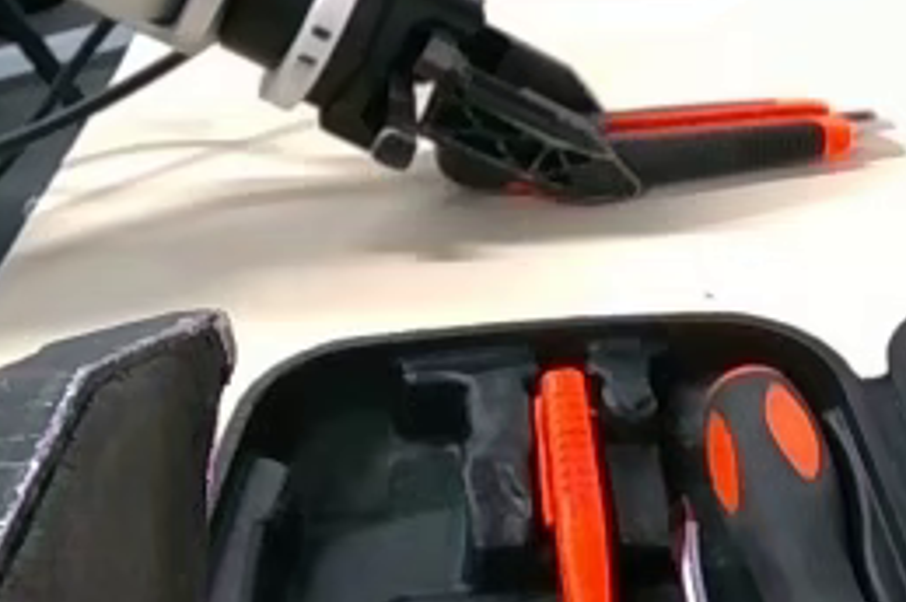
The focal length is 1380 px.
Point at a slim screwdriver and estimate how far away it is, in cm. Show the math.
Position in the image: (774, 498)
Opposite edges: (743, 559), (849, 525)
Apparent span = √((849 - 743)² + (559 - 525)²) = 111 px
True span ≈ 2.3 cm
Depth = focal length · true span / apparent span = 1380 · 2.3 / 111 = 28.6 cm
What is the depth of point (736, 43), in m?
0.58
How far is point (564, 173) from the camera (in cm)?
44.9
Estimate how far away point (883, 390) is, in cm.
31.2
